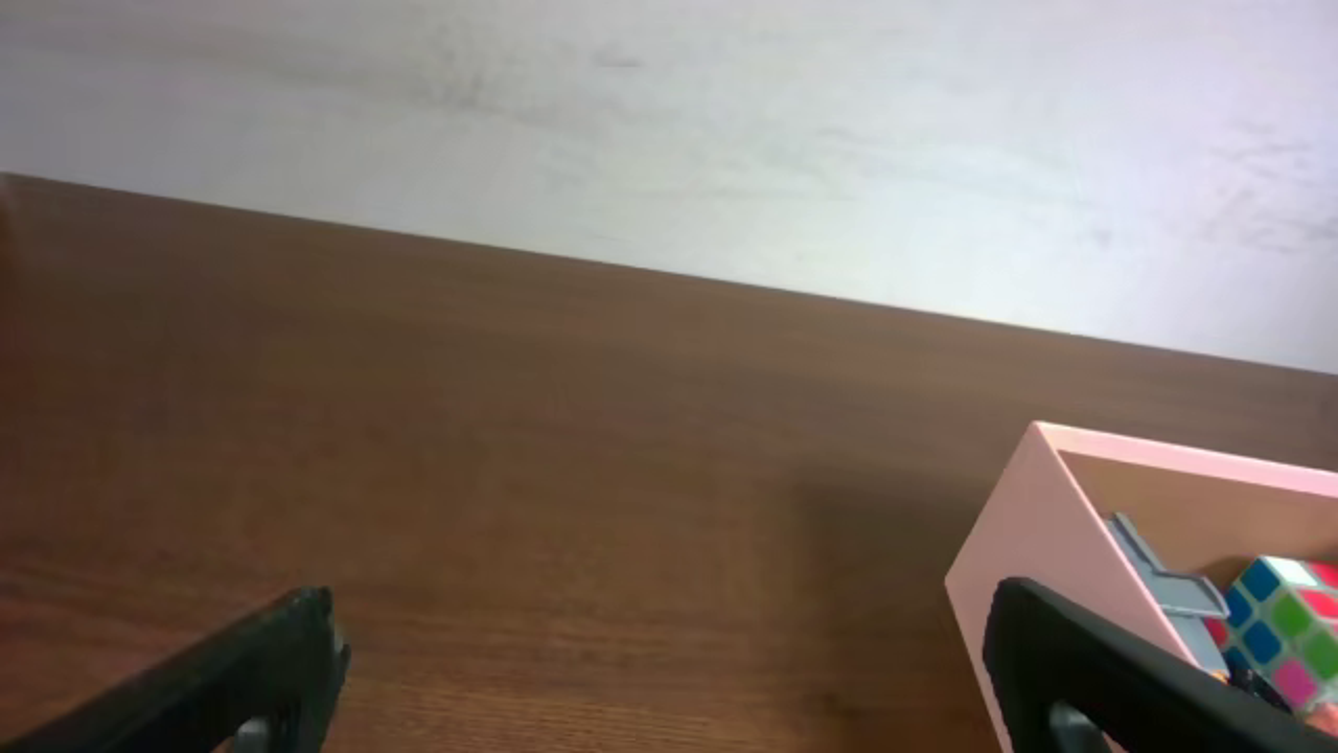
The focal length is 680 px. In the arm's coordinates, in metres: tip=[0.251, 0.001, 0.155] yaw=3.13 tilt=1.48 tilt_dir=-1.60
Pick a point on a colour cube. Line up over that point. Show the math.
Colour cube: pixel (1276, 636)
Where the gripper would land: below the image
Offset right in the image: about 0.291 m
Offset up in the image: about 0.127 m
Image right, in the arm's axes = (cos(yaw), sin(yaw)) = (cos(3.13), sin(3.13)) = (-1.000, 0.012)
Image up, in the arm's axes = (-sin(yaw), cos(yaw)) = (-0.012, -1.000)
Move = offset right * image right + offset up * image up = 0.291 * (-1.000, 0.012) + 0.127 * (-0.012, -1.000) = (-0.293, -0.124) m
Target = tip + move = (0.251, 0.001) + (-0.293, -0.124) = (-0.042, -0.123) m
Length of the move = sqrt((-0.293)^2 + (-0.124)^2) = 0.318 m
Lined up before the move (within 0.02 m)? 0.318 >= 0.02, so no
